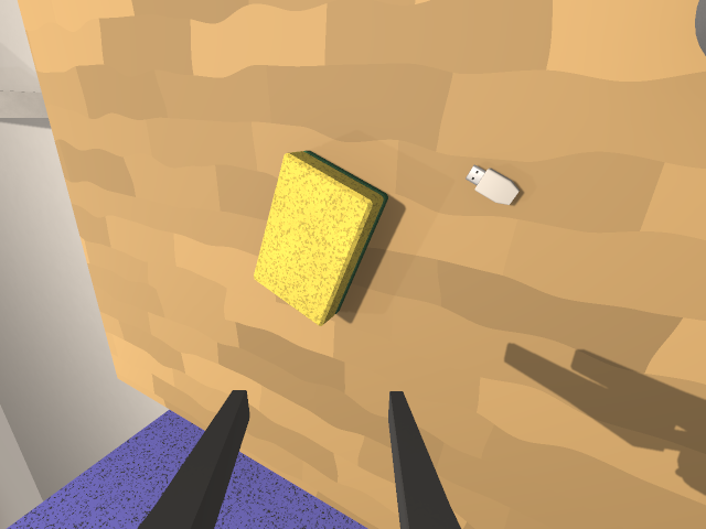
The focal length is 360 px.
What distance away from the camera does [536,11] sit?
154 millimetres

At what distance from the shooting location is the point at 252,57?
0.227m

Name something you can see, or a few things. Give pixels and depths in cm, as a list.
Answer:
- sponge (317,234): 21.8 cm
- plug (493,185): 17.9 cm

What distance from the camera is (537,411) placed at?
0.213 metres

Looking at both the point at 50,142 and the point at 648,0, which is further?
the point at 50,142

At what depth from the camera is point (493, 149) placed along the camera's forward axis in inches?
7.04

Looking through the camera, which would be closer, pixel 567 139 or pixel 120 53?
pixel 567 139

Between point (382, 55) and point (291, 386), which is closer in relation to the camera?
point (382, 55)

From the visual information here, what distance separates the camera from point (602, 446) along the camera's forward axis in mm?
201

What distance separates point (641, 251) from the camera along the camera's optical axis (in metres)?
0.164

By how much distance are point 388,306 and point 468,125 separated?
11.8 cm

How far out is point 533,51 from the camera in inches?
6.24

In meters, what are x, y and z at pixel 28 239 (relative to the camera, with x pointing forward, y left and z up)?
(2.049, 1.825, 0.139)

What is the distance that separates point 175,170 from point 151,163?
0.030 m

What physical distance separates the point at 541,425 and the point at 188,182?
303 millimetres

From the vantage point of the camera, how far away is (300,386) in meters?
0.310

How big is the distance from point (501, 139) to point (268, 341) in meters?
0.234

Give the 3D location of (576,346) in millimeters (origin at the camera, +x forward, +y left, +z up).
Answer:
(191, -117, -43)
